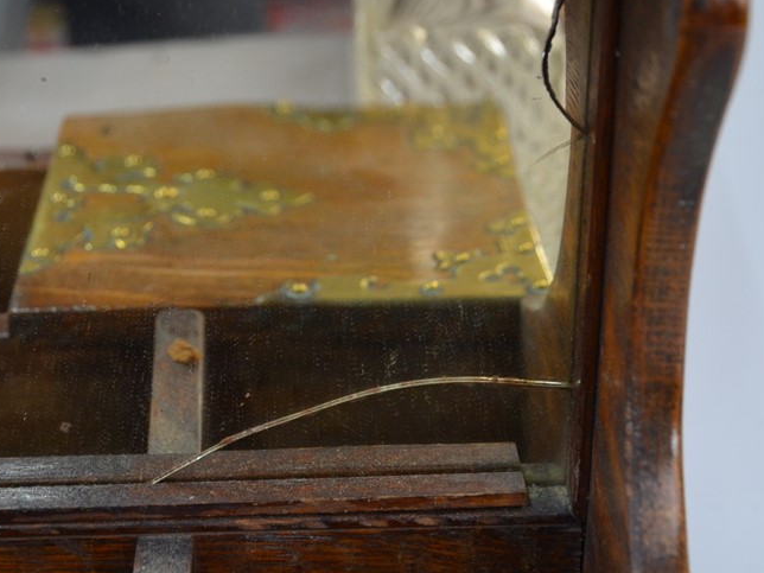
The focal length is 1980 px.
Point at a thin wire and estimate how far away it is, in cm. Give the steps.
Location: (355, 396)
Opposite edges: (148, 482), (565, 382)
Apparent span = √((565 − 148)² + (482 − 382)²) = 429 px
Actual span ≈ 9.0 cm
Depth = focal length × actual span / apparent span = 1980 × 9.0 / 429 = 41.5 cm
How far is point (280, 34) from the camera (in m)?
0.448
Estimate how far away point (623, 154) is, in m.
0.371
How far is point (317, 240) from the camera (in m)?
0.437
